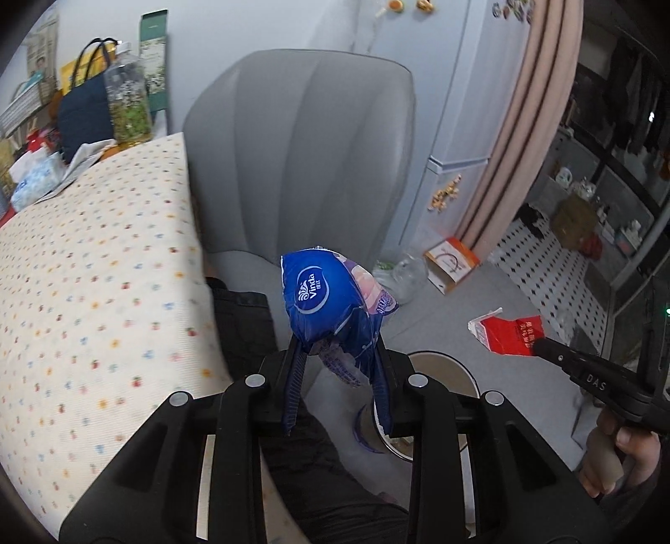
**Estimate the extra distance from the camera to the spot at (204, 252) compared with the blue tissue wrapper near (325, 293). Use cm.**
The extra depth of the spot at (204, 252) over the blue tissue wrapper near (325, 293) is 40.6 centimeters.

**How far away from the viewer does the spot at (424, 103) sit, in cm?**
The distance between the lens and the spot at (424, 103) is 68.3 centimeters.

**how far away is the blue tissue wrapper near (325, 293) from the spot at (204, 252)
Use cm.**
The segment joining the spot at (204, 252) and the blue tissue wrapper near (325, 293) has a length of 49.2 centimeters.

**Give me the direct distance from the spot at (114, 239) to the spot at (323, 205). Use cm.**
The vector from the spot at (114, 239) to the spot at (323, 205) has a length of 32.4 centimeters.

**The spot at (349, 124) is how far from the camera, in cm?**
The spot at (349, 124) sits 34.5 centimeters from the camera.

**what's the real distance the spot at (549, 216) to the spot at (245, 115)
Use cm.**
In the real scene, the spot at (549, 216) and the spot at (245, 115) are separated by 285.2 centimeters, point to point.

